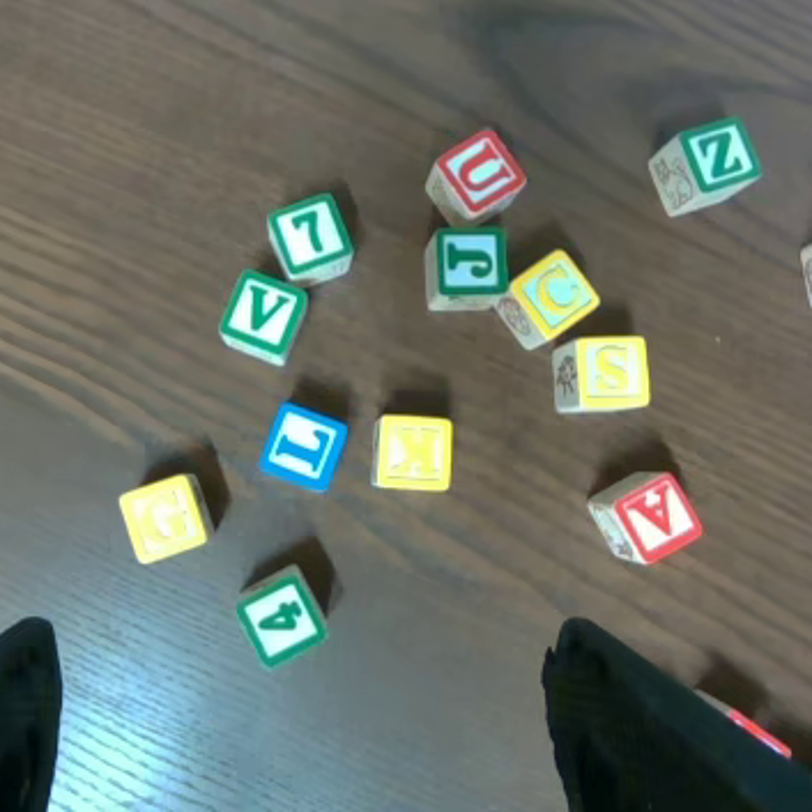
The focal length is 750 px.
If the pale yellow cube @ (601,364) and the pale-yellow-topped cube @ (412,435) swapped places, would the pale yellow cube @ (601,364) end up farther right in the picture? No
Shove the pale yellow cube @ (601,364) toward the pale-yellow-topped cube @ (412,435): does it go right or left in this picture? Left
